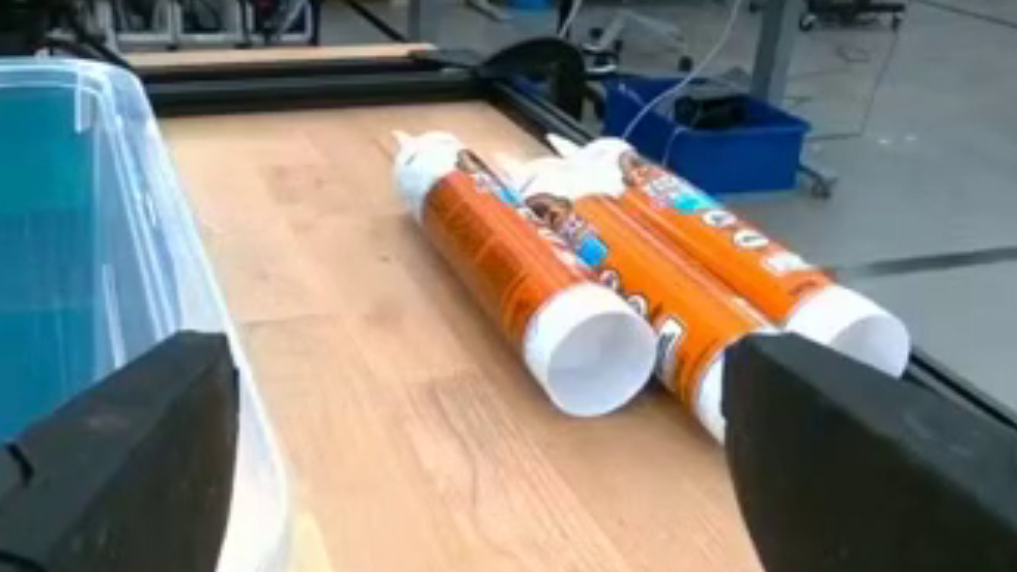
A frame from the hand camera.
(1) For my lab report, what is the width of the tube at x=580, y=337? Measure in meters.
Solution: Around 0.044 m, I'd say.
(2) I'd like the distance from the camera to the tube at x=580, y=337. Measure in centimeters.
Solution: It's roughly 40.0 cm from the lens.
